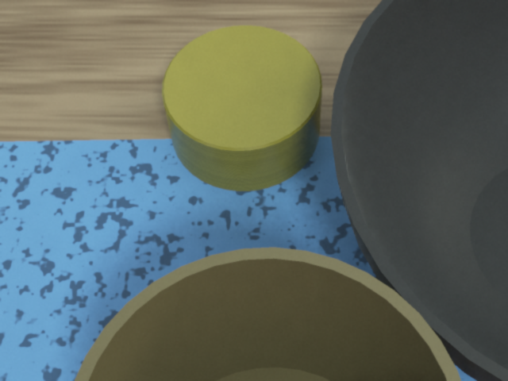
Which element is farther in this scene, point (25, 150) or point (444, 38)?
point (25, 150)

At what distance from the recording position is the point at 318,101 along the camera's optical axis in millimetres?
276

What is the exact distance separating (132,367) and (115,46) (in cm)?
17.5

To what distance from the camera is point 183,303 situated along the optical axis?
7.59 inches

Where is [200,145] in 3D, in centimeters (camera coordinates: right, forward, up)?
(-1.9, 27.1, 1.6)

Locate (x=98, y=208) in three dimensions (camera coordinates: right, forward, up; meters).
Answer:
(-0.057, 0.289, -0.007)

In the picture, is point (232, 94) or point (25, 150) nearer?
point (232, 94)

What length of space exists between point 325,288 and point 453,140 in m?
0.115

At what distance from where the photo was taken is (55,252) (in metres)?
0.280

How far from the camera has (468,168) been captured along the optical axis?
28.4 cm

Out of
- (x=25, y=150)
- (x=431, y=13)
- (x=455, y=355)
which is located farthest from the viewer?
(x=25, y=150)

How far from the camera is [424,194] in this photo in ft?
0.895

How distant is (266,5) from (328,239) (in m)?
0.119

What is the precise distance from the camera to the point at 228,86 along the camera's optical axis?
0.281m

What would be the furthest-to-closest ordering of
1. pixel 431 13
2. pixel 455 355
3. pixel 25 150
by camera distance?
1. pixel 25 150
2. pixel 431 13
3. pixel 455 355

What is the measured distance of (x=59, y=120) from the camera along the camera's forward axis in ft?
1.025

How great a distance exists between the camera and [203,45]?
29.1 centimetres

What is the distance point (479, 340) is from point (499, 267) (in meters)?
0.035

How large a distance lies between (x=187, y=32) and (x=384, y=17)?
0.373 ft

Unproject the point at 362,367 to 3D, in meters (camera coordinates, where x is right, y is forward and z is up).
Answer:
(0.031, 0.221, -0.050)

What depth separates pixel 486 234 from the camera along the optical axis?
0.272 metres

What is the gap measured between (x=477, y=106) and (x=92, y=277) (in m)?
0.152
